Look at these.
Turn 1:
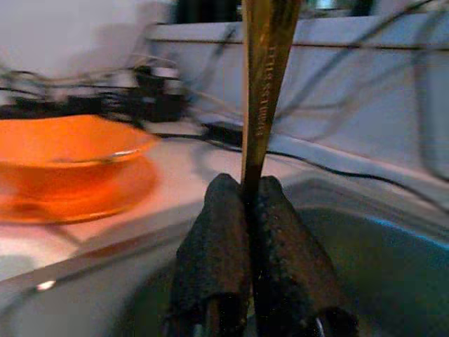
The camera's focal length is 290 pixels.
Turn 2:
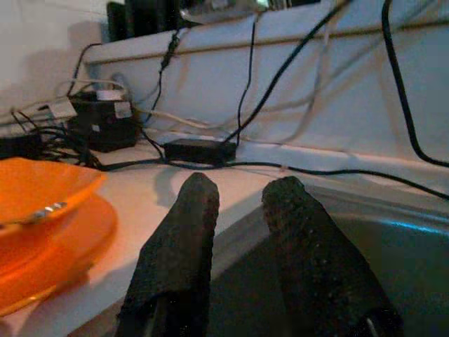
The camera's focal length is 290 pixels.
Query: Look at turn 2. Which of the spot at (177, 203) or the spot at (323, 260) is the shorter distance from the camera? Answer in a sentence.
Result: Depth-wise, of the spot at (177, 203) and the spot at (323, 260), the nearer is the spot at (323, 260).
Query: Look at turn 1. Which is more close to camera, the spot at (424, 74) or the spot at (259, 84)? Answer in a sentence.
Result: In the depth comparison of the spot at (424, 74) and the spot at (259, 84), the closer one is the spot at (259, 84).
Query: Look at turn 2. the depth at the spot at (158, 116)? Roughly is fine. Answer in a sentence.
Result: The distance from the camera to the spot at (158, 116) is 604 mm.
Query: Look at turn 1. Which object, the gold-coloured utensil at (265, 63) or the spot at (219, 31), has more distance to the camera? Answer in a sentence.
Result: Of the gold-coloured utensil at (265, 63) and the spot at (219, 31), the more remote from the camera is the spot at (219, 31).
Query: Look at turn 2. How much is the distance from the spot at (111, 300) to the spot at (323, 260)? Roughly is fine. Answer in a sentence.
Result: The spot at (323, 260) lies at a distance from the spot at (111, 300) of about 179 mm.
